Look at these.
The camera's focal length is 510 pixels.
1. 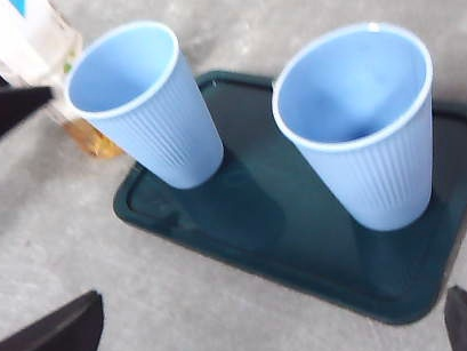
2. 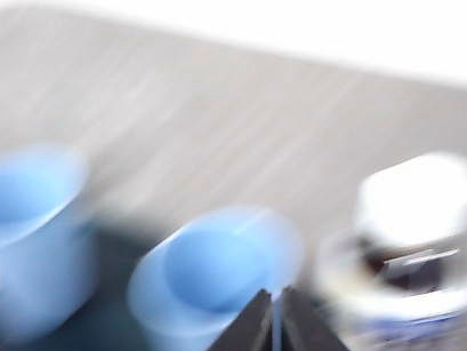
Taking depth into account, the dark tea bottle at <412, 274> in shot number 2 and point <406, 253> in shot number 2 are 0.9 centimetres apart.
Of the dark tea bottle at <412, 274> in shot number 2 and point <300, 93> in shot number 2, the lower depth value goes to the dark tea bottle at <412, 274> in shot number 2.
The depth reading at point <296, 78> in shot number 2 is 69.2 centimetres.
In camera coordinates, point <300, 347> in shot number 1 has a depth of 31.1 centimetres.
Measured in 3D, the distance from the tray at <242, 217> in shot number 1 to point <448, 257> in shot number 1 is 14.7 centimetres.
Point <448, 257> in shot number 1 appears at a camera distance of 29.7 centimetres.
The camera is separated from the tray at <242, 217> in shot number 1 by 38.0 centimetres.
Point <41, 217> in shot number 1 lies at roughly 47.5 centimetres from the camera.
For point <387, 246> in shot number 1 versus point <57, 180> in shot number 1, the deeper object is point <57, 180> in shot number 1.
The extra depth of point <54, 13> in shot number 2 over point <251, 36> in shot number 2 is 12.7 centimetres.
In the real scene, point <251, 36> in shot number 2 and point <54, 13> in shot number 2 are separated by 36.7 centimetres, point to point.
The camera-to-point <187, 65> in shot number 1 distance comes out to 35.5 centimetres.
